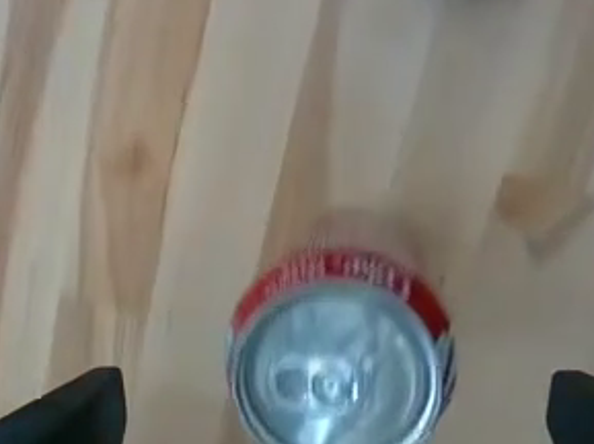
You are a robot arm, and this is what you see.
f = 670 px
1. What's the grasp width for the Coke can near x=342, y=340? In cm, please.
About 6.2 centimetres, judging by the image.
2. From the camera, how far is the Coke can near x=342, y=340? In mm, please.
Approximately 170 millimetres.
